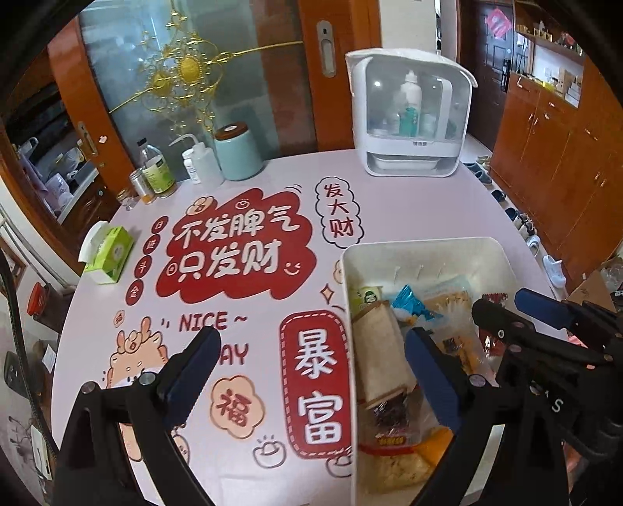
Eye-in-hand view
**Question:** The surface at 350,64: more than 20 centimeters from the lens or not?
**Answer:** Yes.

**Question:** How much is the distance from the surface at 482,217 to the long pale pack at 382,350 (cm)? Roughly is fine.
**Answer:** Around 40 centimeters, point to point.

**Question:** Which one is farther, camera-wise: the surface at 132,278 or the long pale pack at 382,350?
**Answer:** The surface at 132,278 is further away.

**Question:** How far is the surface at 469,153 away from the surface at 132,278 (cm)? Roughly is fine.
**Answer:** Looks like 276 centimeters.

**Question:** Tell me how far it is between the surface at 275,307 and the surface at 350,64. Give it in cm. Roughly is fine.
**Answer:** Just about 50 centimeters.

